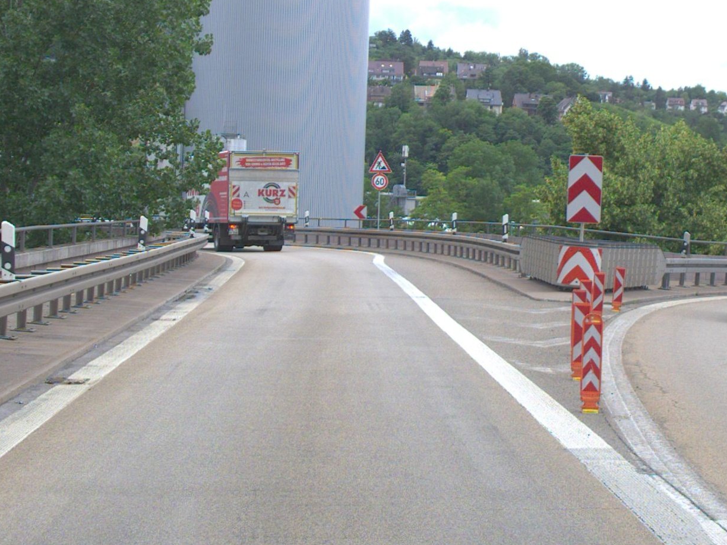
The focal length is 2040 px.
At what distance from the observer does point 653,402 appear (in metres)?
16.5

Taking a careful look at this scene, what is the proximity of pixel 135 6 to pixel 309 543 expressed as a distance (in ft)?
118

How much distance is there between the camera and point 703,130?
63214mm

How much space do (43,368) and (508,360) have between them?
5343 mm

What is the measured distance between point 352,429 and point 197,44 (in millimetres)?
32170

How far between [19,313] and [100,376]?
1.17m

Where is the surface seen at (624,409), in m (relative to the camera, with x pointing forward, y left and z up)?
(15.82, -2.02, -1.05)

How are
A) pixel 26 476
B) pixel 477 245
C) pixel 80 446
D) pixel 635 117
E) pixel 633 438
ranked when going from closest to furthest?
pixel 26 476, pixel 80 446, pixel 633 438, pixel 477 245, pixel 635 117

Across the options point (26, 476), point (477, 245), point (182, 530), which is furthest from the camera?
point (477, 245)

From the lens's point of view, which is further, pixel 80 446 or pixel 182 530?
pixel 80 446

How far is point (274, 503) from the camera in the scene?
10.4m

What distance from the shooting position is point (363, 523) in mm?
9827

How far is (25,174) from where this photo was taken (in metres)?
44.8

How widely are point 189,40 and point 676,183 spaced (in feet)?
70.2

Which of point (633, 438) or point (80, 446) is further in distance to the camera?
point (633, 438)

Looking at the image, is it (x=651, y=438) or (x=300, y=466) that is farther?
(x=651, y=438)

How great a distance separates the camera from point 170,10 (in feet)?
146

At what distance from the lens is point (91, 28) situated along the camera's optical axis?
145ft

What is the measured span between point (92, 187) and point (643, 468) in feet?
106

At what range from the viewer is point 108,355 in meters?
20.3

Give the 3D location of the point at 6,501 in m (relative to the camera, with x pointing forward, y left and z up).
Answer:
(10.28, 1.80, -1.15)

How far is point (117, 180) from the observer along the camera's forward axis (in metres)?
43.8

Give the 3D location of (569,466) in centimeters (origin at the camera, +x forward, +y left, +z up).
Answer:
(1215, -123, -115)
